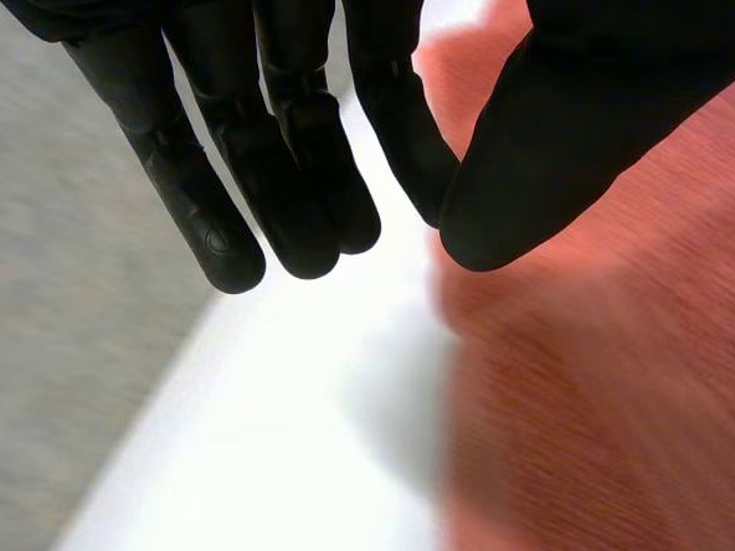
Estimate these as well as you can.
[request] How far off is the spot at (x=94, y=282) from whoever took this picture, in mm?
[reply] Approx. 520 millimetres
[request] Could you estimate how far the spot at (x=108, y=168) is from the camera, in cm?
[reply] Approx. 52.0 centimetres
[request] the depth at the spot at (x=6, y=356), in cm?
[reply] Approx. 48.4 centimetres
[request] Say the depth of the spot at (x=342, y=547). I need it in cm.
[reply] Approx. 20.4 centimetres
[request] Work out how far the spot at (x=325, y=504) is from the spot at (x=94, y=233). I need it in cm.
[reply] Approx. 42.5 centimetres
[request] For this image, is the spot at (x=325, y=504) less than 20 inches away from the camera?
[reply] Yep
